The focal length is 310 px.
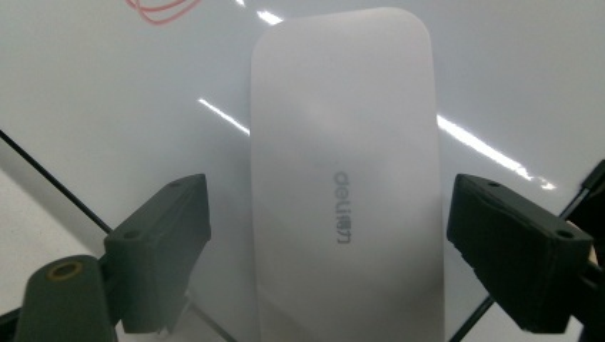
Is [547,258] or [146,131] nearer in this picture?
[547,258]

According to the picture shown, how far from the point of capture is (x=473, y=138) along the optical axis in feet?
0.395

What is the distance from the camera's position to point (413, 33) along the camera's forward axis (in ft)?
0.336

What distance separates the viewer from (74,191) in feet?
0.487

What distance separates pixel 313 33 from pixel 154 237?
0.275 feet

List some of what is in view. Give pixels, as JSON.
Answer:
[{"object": "eraser", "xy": [346, 187]}]

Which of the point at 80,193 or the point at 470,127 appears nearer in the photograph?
the point at 470,127

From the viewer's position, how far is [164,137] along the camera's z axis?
14.0 cm

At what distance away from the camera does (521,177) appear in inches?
4.60

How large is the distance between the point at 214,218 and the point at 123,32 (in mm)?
99

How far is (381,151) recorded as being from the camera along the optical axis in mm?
97

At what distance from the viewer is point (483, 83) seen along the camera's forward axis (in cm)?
12.1

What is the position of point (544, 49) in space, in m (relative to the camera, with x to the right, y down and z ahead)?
(0.093, -0.047, 0.118)

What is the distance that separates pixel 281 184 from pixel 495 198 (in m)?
0.061

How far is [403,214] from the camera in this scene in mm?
95

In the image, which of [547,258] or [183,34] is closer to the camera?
[547,258]

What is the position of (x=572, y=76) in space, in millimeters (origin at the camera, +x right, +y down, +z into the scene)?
(102, -36, 116)

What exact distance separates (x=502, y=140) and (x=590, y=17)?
56 millimetres
